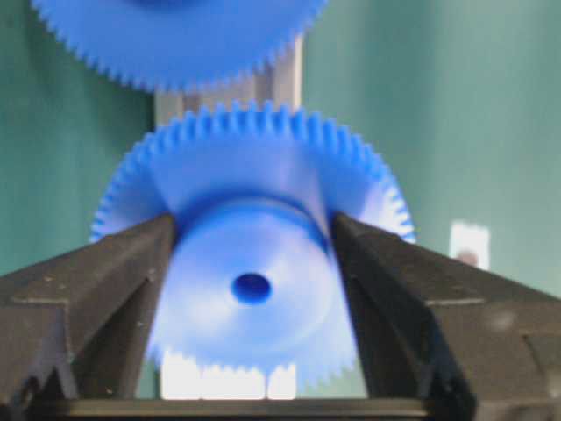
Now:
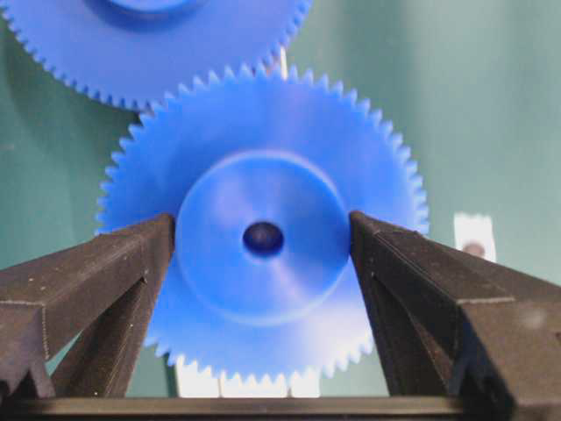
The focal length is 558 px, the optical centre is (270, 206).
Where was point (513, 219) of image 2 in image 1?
hidden
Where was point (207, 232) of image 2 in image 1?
hidden
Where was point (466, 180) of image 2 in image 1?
hidden
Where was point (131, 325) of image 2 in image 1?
on the gripper
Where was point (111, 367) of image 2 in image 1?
on the gripper
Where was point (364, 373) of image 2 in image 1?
out of view
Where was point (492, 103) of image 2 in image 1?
[415, 225]
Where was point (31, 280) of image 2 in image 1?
on the gripper
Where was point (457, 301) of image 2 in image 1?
on the gripper
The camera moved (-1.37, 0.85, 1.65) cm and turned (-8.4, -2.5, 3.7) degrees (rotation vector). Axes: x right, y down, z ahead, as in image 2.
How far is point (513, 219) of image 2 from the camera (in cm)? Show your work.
Match in image 1: hidden, so can't triangulate
Depth by eye ≈ 21.3 cm
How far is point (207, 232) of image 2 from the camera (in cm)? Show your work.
Match in image 1: hidden, so can't triangulate
Depth by eye ≈ 14.5 cm
